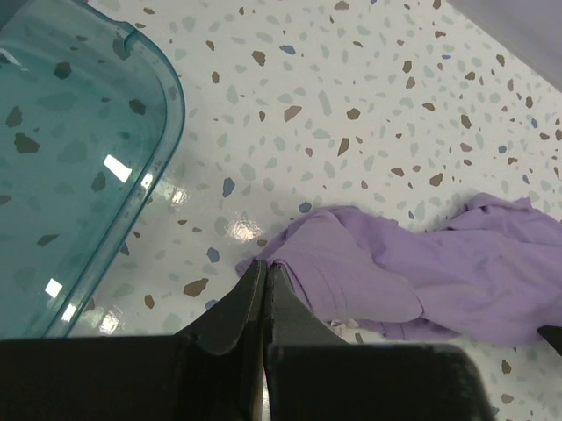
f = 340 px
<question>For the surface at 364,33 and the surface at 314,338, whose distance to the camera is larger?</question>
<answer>the surface at 364,33</answer>
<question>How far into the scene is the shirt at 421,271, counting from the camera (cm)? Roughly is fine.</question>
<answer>around 38 cm</answer>
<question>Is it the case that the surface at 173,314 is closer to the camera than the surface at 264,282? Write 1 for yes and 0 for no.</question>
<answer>0</answer>
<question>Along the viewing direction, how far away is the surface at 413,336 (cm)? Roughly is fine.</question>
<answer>around 39 cm</answer>
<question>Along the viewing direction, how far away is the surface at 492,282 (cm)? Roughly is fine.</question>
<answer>around 41 cm</answer>
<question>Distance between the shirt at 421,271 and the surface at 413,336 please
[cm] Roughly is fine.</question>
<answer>around 8 cm</answer>
